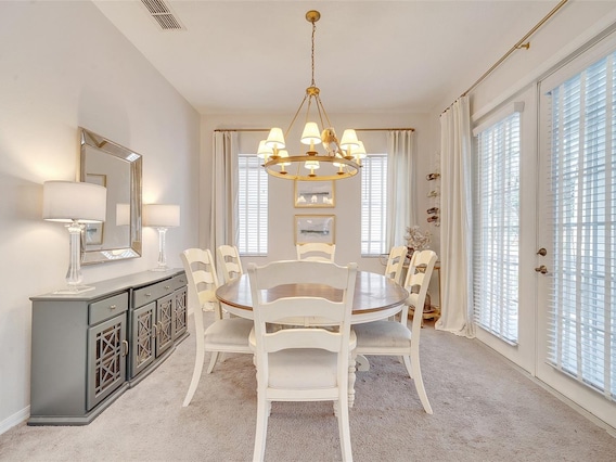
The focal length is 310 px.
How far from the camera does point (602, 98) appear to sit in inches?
71.7

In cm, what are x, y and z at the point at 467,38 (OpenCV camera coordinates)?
(145, -174, 282)

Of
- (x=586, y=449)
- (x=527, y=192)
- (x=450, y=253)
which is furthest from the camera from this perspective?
(x=450, y=253)

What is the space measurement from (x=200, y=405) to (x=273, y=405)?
0.47m

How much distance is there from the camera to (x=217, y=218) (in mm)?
4554

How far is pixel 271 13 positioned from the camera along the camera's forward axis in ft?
8.21

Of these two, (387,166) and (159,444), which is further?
(387,166)

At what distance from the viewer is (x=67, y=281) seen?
78.8 inches

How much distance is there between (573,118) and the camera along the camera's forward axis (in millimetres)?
2036

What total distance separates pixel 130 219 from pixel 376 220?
3.15 m

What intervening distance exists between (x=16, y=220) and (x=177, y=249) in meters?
2.17

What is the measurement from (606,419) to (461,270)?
1683mm

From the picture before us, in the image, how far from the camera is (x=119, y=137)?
2.84 m

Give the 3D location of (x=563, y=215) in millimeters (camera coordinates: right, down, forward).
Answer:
(1752, -108, 2127)

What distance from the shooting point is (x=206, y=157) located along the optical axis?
4729mm

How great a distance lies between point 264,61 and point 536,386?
367cm

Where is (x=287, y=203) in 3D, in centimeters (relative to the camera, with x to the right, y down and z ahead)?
(-29, -41, 464)

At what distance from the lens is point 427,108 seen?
14.7 ft

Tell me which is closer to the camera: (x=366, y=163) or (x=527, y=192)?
(x=527, y=192)

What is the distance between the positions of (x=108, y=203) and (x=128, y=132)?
0.75 m

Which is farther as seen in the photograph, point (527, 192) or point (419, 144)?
point (419, 144)

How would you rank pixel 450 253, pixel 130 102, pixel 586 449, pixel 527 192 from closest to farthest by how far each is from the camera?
pixel 586 449
pixel 527 192
pixel 130 102
pixel 450 253

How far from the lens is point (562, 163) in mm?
2131
